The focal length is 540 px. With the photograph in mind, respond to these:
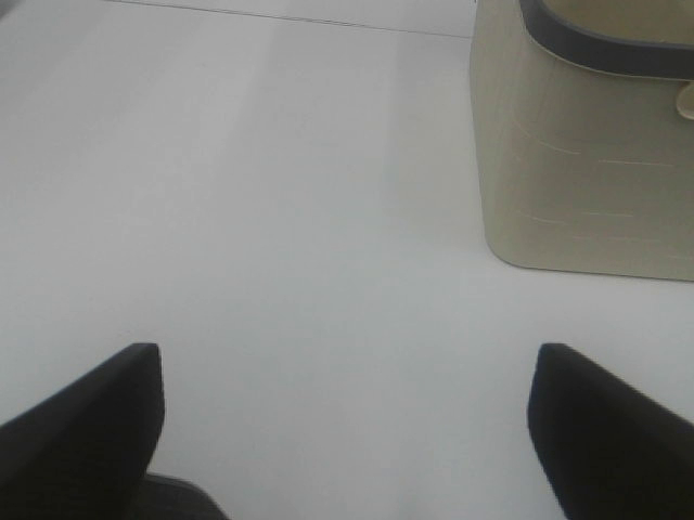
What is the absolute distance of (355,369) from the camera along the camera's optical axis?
0.385 m

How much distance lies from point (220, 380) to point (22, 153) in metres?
0.326

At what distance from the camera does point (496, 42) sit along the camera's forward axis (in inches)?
17.35

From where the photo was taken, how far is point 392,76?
0.619 m

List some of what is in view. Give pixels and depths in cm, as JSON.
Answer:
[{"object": "beige bin", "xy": [586, 161], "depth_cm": 34.4}]

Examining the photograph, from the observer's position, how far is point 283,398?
1.221ft

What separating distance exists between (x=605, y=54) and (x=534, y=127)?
2.68 inches

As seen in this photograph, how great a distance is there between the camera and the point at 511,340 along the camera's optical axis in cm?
40.2

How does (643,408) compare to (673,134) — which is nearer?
(643,408)

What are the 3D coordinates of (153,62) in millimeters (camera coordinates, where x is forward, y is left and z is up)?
(633, 224, 208)

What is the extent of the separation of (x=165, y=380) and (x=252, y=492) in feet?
0.328

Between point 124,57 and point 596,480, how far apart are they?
672mm

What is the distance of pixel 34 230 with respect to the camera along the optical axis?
467 mm

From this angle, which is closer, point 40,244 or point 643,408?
point 643,408

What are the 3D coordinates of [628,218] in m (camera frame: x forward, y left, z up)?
(0.380, -0.195, 0.016)

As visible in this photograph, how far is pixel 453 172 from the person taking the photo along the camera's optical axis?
1.701 feet

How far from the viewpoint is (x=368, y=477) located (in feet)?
1.112
